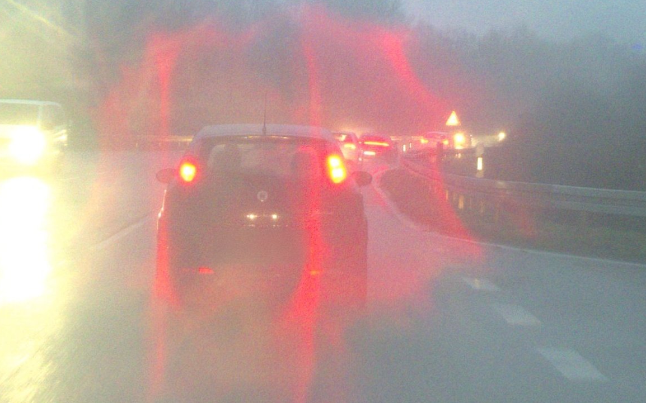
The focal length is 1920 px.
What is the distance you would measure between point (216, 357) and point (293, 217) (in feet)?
3.71

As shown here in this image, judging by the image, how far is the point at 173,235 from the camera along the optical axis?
13580 mm

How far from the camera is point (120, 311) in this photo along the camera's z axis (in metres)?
13.6

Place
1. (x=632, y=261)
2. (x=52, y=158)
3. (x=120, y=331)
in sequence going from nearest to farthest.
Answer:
1. (x=120, y=331)
2. (x=632, y=261)
3. (x=52, y=158)

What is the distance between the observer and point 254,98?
45.2ft

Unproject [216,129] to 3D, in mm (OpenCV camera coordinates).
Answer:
(-771, -519, 13902)

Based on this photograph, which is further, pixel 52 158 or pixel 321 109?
pixel 52 158

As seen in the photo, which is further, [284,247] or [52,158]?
[52,158]

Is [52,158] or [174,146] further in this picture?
[52,158]

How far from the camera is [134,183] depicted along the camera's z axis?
13.8 metres

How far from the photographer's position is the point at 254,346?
13.7m

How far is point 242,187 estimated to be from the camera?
13.7 meters

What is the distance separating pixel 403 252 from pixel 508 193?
15.5 m

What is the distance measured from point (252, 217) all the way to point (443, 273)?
1.41 meters

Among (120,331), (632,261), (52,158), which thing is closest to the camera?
(120,331)

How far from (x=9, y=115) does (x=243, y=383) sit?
34.4 metres

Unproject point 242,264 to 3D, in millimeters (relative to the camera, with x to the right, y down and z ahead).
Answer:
(-580, 449, 13714)

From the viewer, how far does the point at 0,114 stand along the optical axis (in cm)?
4712

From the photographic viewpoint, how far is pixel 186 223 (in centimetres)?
1379

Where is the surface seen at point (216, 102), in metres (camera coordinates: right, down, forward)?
(-0.77, -0.72, 13.83)

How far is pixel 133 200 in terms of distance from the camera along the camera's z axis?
44.6 ft

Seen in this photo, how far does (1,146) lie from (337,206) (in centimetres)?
3444

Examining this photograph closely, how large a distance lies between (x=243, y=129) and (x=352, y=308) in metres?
1.50
